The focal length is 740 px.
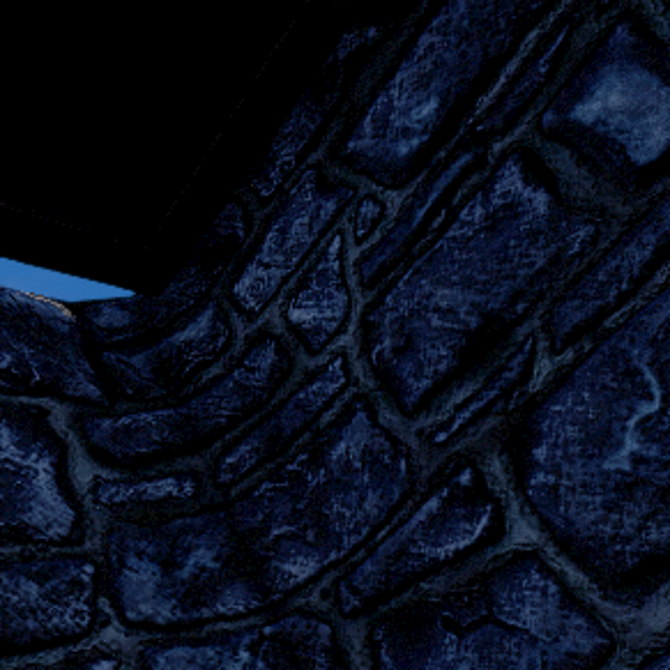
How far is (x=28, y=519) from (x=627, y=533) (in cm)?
180

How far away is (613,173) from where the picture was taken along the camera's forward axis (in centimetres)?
219

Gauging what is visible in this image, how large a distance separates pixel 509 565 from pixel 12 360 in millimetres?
1994

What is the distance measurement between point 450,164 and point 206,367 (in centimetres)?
134

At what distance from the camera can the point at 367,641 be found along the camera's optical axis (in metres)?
2.42

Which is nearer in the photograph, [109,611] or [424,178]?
[109,611]

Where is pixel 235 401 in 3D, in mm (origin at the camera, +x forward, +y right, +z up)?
(3036, -427, -286)

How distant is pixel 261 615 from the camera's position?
100 inches

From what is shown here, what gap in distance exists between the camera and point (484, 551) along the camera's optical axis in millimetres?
2230

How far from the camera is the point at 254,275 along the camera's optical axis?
315 cm

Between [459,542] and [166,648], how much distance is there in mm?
995

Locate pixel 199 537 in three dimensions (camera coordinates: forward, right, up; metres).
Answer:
(2.69, -0.52, -0.76)

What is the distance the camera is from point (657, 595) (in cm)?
191

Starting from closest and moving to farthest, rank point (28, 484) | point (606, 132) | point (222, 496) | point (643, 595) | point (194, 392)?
point (643, 595) → point (606, 132) → point (28, 484) → point (222, 496) → point (194, 392)

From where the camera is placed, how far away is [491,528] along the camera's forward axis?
2.23 m

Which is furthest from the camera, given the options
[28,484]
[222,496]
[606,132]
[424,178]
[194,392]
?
[194,392]

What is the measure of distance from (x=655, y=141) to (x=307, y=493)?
160 cm

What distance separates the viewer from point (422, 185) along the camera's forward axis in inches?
104

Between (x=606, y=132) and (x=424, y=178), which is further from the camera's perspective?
(x=424, y=178)

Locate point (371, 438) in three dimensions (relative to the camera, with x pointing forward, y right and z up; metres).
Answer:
(2.58, 0.11, -0.37)

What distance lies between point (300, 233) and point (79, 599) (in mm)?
1604

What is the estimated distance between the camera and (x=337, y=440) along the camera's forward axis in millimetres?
2680
